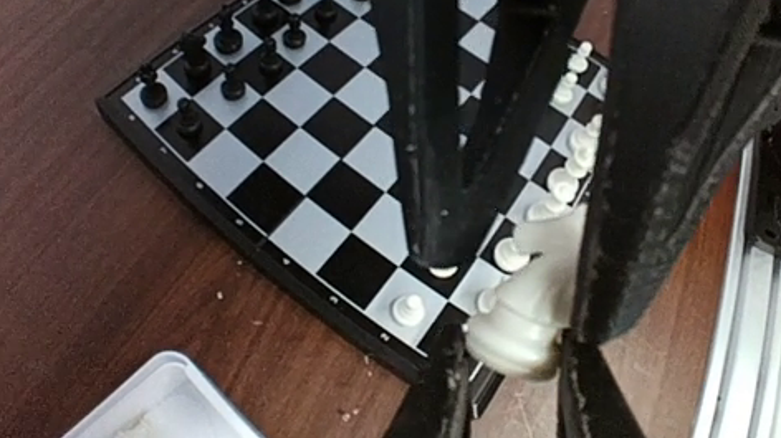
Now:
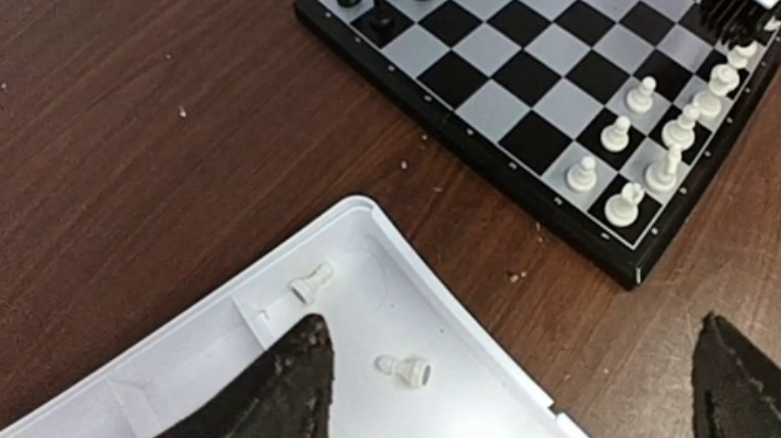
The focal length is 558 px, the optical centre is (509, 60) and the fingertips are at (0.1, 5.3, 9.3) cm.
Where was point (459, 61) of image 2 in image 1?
[272, 176]
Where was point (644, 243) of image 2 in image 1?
[479, 377]
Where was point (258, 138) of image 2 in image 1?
[67, 261]
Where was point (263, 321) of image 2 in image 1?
out of view
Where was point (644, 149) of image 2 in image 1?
[475, 272]
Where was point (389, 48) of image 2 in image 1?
[197, 161]
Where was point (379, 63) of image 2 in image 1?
[186, 179]
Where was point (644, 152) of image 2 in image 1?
[476, 276]
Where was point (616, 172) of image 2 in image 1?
[445, 301]
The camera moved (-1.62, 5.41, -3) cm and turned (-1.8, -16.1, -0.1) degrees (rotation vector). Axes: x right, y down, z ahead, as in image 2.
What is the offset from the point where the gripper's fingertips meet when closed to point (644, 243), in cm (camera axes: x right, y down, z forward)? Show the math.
Same point in image 1: (479, 377)
Lens distortion: too large to triangulate
Estimated depth ≈ 27.9 cm
Right of the camera ≈ 7.2 cm
Down from the camera ≈ 9.7 cm
Offset = (right, down, depth) − fingertips = (7.2, 9.7, 27.9) − (0.1, 5.3, 9.3) = (7.1, 4.4, 18.6) cm
Between the fingers? no
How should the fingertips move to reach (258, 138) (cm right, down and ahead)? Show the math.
Same point in image 1: (67, 261)
Lens distortion: too large to triangulate
Estimated depth ≈ 31.3 cm
Right of the camera ≈ -15.2 cm
Down from the camera ≈ 4.7 cm
Offset = (right, down, depth) − fingertips = (-15.2, 4.7, 31.3) − (0.1, 5.3, 9.3) = (-15.3, -0.6, 22.0) cm
Between the fingers? no
